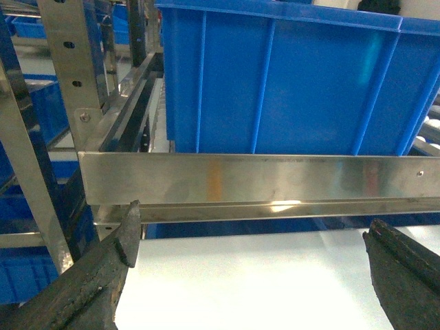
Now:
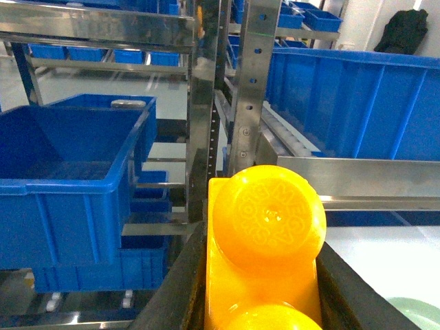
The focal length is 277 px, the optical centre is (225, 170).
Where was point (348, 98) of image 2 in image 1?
[170, 65]
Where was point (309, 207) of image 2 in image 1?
moved
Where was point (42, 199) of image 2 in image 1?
out of view
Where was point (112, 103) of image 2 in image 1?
hidden
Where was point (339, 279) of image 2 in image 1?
on the gripper
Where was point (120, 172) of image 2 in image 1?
out of view
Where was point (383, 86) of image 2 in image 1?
[216, 47]
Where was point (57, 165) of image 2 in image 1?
out of view
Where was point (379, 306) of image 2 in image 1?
on the gripper
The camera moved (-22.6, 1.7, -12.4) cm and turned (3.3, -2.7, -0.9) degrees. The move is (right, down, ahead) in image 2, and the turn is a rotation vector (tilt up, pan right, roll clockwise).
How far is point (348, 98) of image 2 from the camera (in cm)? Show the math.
Same point in image 1: (170, 65)
Lens distortion: small
Corrected for the turn = (170, 65) rotated by (-3.3, 2.7, 0.9) degrees = (186, 83)
Shift in x = 186 − 348 = -162 px
Pixels from centre = 186 − 225 = -39 px
Depth = (focal length × move right − pixels from centre × move ahead) / shift = (277 × (-22.6) − (-39) × (-12.4)) / (-162) = (-6260.2 − 483.6) / (-162) = -6743.8 / (-162) = 41.6 cm
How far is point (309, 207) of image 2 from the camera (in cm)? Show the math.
Same point in image 1: it moved, so can't triangulate
Depth ≈ 6.9 cm
